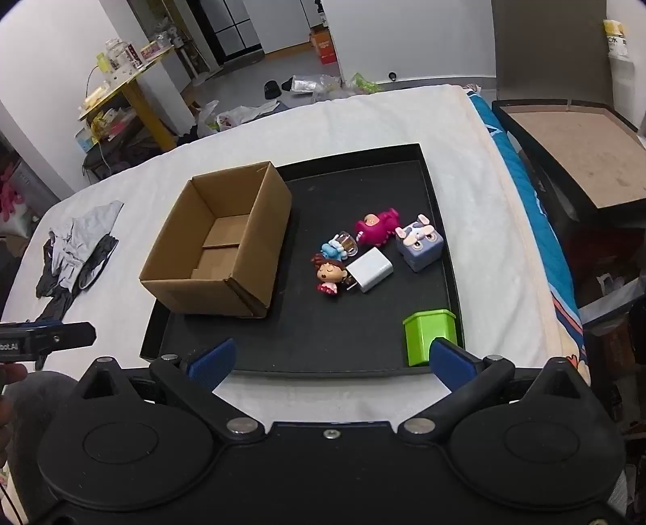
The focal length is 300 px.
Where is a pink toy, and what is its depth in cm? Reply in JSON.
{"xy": [373, 230], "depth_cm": 37.8}
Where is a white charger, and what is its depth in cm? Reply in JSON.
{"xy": [373, 267], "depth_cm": 36.1}
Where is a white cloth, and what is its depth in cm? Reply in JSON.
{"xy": [505, 299], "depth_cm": 30.7}
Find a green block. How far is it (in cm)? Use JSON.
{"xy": [422, 327], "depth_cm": 28.0}
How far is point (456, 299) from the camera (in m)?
0.309
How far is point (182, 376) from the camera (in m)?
0.074
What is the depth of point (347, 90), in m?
1.393
